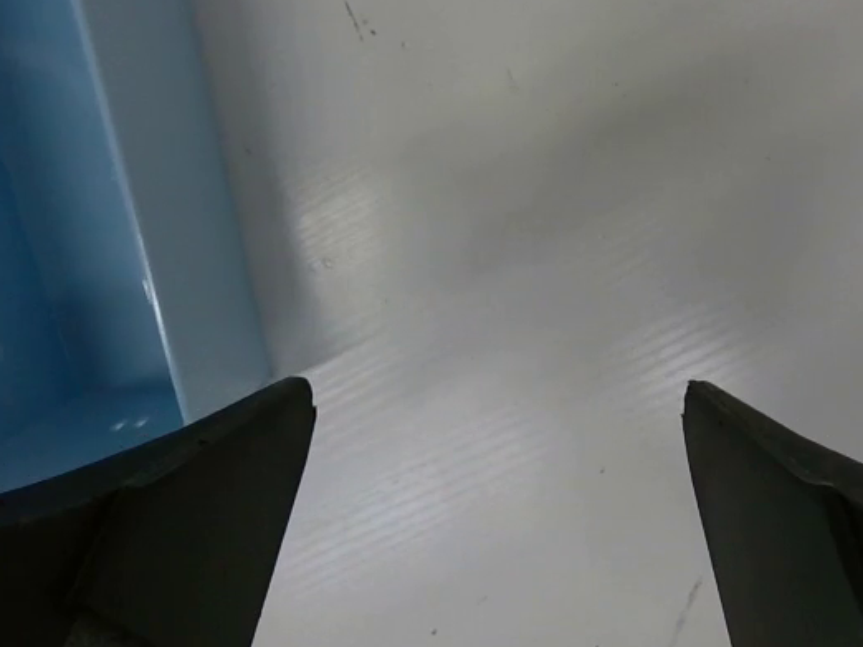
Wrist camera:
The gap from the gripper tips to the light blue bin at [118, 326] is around 159 millimeters.
